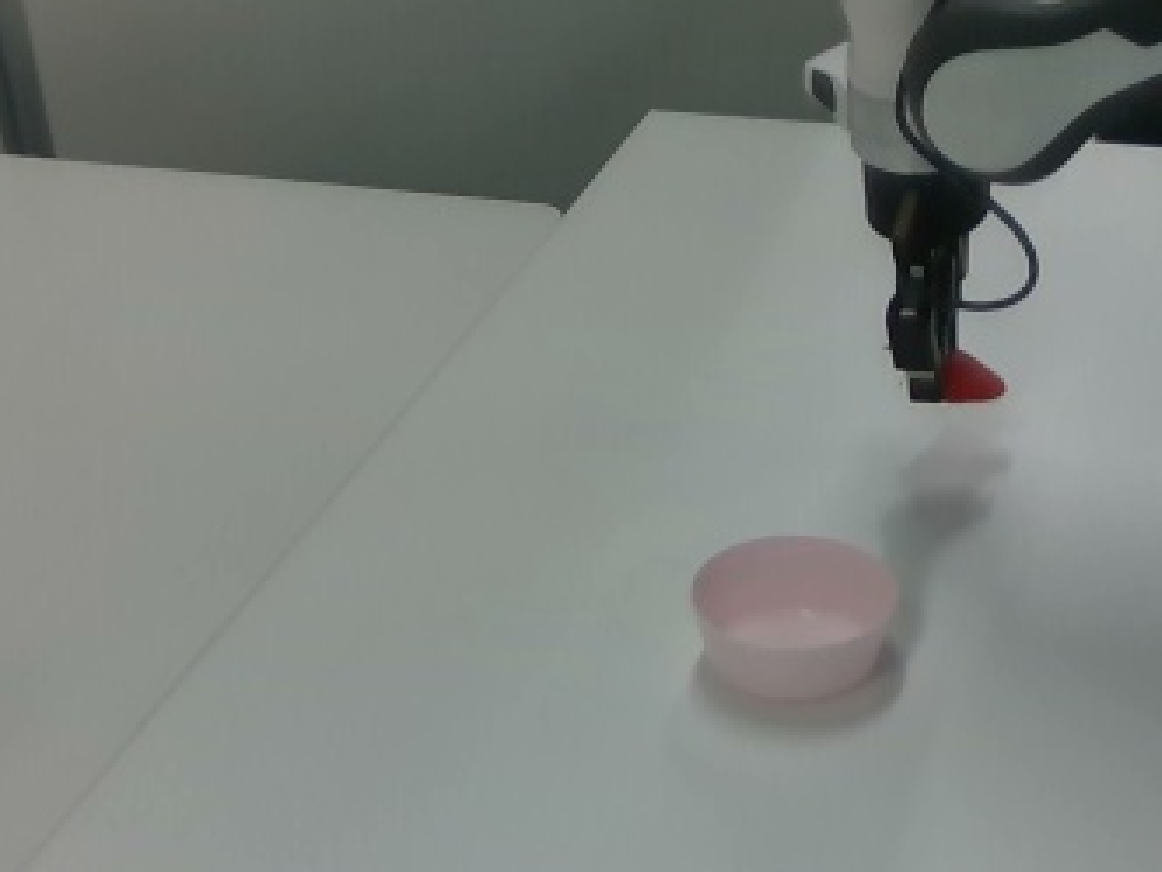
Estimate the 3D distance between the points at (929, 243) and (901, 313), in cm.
4.4
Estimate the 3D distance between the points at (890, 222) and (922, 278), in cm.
4.0
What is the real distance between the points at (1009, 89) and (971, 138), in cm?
3.4
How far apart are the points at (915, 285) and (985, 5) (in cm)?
24.3
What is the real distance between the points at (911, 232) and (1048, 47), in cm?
23.0
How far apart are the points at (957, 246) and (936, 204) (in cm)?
7.4
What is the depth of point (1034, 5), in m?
1.049
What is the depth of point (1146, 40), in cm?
101.6
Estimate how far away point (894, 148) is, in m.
1.220
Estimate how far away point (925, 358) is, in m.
1.306
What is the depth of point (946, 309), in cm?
131.0
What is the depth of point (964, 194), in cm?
124.8
